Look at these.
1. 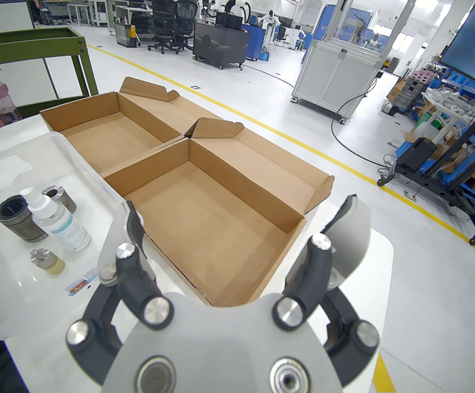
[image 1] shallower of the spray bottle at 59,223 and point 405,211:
the spray bottle at 59,223
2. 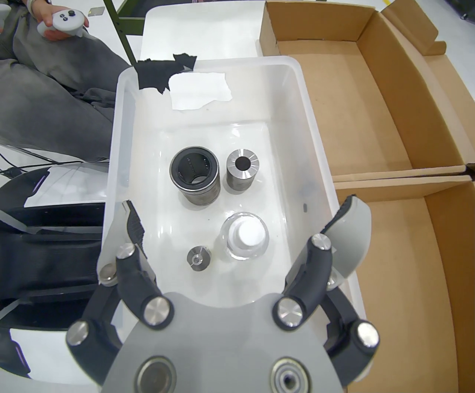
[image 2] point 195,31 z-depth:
1 foot
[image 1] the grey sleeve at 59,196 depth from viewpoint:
1 foot
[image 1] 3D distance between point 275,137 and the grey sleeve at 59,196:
6 feet
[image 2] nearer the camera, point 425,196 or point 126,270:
point 126,270
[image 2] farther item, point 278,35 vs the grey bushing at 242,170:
point 278,35
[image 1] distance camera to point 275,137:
6 feet
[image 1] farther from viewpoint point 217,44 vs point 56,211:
point 217,44
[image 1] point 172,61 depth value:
10 feet
